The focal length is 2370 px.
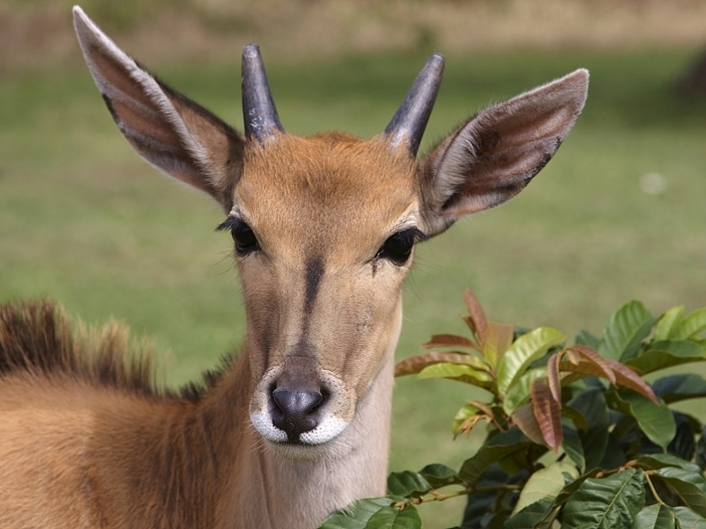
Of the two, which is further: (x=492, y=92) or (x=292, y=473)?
(x=492, y=92)

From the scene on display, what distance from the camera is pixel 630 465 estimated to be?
644cm

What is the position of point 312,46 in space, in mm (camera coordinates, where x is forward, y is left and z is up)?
(48933, 844, 4517)

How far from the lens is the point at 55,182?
27.8m

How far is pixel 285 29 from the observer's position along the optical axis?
163ft

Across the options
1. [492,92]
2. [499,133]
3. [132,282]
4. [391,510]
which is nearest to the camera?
[391,510]

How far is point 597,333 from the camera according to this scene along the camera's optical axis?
59.4ft

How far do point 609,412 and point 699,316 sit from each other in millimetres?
464

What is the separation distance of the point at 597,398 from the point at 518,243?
16.8 metres

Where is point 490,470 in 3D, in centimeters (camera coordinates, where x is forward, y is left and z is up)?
(758, -44, -66)

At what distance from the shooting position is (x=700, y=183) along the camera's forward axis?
27.9 m

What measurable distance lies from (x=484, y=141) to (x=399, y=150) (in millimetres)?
281

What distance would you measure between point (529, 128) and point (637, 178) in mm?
21694

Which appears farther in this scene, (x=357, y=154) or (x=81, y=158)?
(x=81, y=158)

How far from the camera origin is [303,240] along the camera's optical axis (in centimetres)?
675

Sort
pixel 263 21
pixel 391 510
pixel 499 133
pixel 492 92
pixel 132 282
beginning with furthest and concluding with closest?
pixel 263 21 > pixel 492 92 > pixel 132 282 > pixel 499 133 > pixel 391 510

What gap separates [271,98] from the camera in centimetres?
773

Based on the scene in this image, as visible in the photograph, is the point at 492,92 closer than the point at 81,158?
No

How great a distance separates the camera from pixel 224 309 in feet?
63.8

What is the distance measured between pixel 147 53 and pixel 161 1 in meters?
3.52

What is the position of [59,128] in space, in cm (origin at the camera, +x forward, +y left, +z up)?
(3394, 421, 195)

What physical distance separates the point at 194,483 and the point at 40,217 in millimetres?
17473

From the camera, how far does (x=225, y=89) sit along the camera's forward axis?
129 feet
